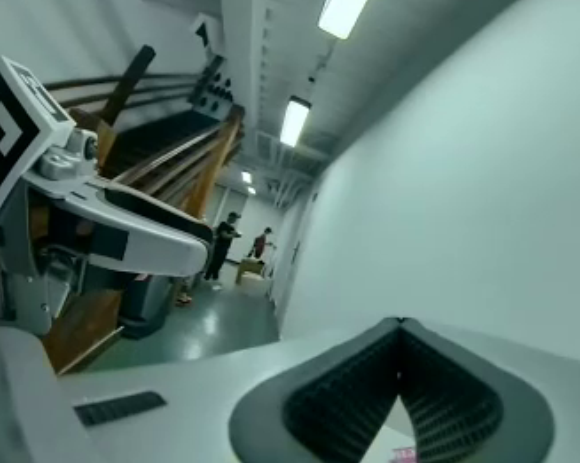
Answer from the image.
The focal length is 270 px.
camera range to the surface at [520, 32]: 18.7 inches
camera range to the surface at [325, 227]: 99.5 inches
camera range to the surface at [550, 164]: 14.1 inches
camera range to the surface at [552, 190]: 13.8 inches
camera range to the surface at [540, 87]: 15.6 inches
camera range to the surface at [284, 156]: 154.6 inches
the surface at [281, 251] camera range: 168.0 inches
